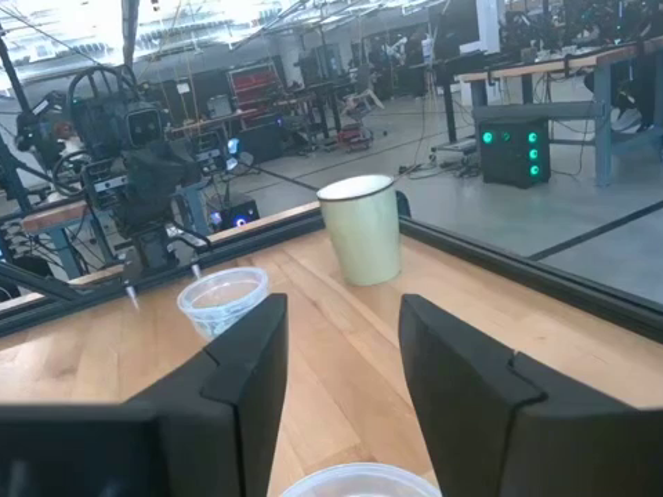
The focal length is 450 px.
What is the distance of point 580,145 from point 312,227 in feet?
10.62

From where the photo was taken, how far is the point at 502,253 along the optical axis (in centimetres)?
52.3

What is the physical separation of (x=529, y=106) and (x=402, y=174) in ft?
3.98

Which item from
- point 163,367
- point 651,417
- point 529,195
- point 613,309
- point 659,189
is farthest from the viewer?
point 529,195

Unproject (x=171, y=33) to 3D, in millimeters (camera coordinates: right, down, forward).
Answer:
(-1416, -1903, 3881)

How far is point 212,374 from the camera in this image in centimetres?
6.5

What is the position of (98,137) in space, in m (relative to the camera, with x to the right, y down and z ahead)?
(-0.296, -0.141, 0.551)

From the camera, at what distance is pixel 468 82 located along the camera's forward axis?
3710 millimetres

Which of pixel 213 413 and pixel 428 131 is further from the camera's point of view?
pixel 428 131

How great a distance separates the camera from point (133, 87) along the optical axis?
1.892 feet

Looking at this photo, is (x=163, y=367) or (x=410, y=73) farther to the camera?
(x=410, y=73)

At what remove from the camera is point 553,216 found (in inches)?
113.89

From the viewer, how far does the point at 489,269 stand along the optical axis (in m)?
0.53

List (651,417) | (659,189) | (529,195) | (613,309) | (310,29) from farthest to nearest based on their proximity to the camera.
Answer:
(310,29) > (529,195) > (659,189) > (613,309) > (651,417)

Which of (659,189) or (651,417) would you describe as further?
(659,189)

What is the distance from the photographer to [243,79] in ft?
13.82

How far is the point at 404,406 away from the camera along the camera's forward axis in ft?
1.15

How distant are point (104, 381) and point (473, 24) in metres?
3.78

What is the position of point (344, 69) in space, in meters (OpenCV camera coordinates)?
(0.119, -1.742, 4.390)

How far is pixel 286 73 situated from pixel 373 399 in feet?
14.29

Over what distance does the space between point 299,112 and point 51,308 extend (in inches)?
158.09

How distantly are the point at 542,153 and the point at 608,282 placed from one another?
164.5cm

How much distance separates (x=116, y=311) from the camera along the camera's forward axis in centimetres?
64.4
